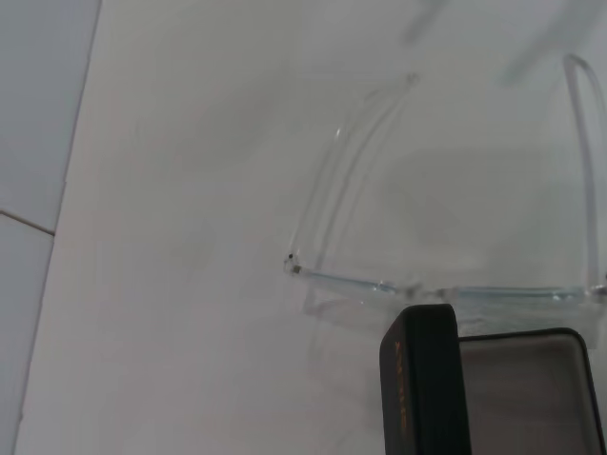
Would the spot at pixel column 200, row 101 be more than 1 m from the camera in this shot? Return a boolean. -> false
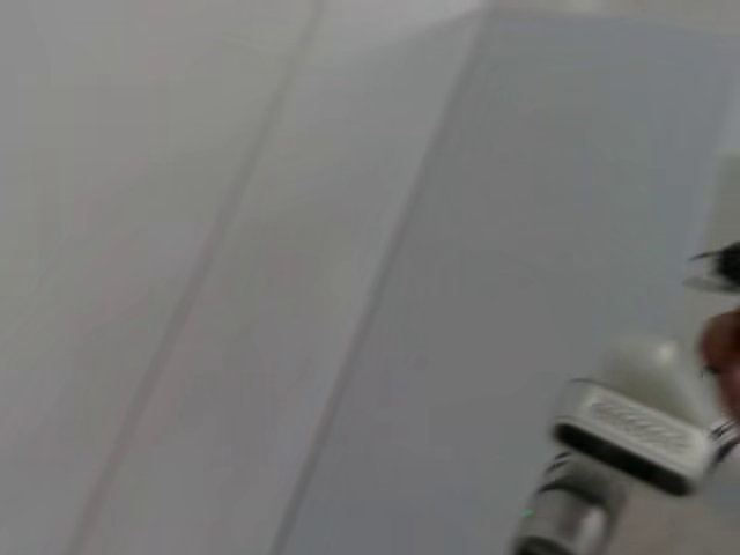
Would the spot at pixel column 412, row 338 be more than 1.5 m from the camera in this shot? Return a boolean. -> false
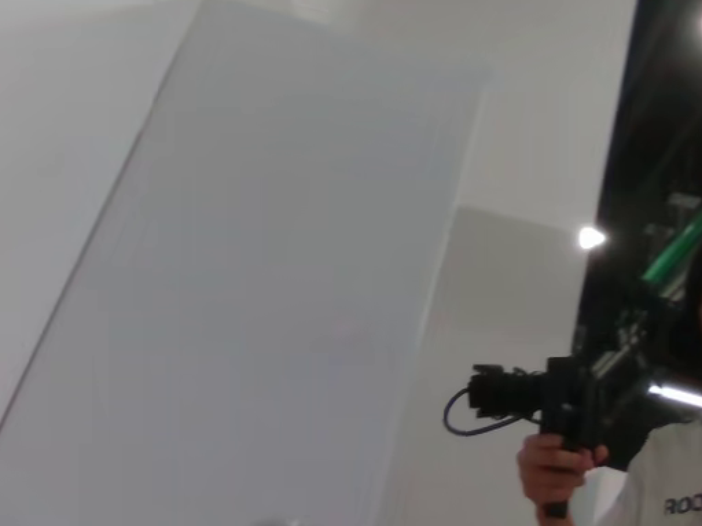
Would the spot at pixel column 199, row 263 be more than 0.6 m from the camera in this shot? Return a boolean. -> true
